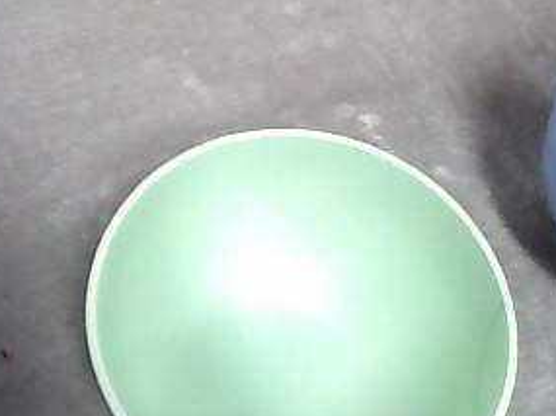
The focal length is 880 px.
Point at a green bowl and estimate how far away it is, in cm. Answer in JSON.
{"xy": [299, 317], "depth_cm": 37.8}
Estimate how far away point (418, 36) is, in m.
0.481
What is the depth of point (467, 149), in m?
0.451
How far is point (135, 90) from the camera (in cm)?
43.2
